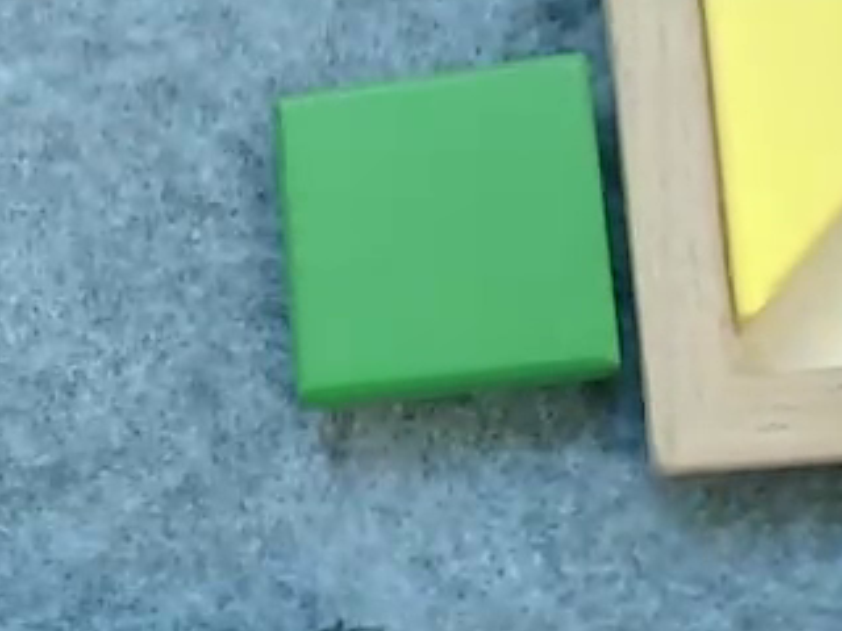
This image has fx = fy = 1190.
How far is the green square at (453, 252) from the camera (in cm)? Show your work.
Actual size ≈ 3.4 cm
Edges: (435, 74), (467, 391)
Apparent size = sqrt((467 - 435)^2 + (391 - 74)^2) = 319 px
Distance = focal length * actual size / apparent size = 1190 * 3.4 / 319 = 12.7 cm
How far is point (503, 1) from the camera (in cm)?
13.5
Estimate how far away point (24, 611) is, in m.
0.14
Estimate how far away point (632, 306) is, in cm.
12.9
